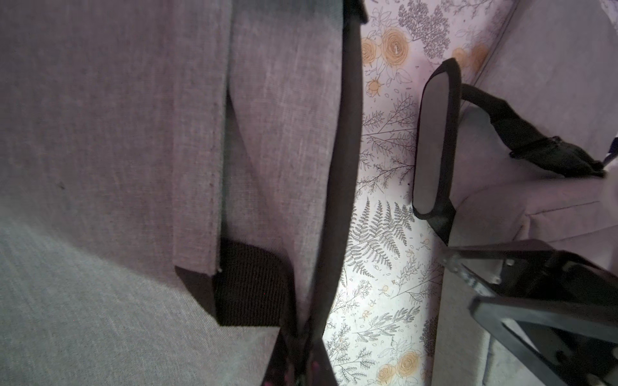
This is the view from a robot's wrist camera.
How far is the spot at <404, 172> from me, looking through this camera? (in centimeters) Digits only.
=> 28.1
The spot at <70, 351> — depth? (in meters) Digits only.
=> 0.112
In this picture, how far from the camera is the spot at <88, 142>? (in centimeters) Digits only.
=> 7.9
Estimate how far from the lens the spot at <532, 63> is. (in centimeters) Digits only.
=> 27.6
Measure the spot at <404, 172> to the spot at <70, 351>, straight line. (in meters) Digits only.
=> 0.322
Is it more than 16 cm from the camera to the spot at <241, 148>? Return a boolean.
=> False
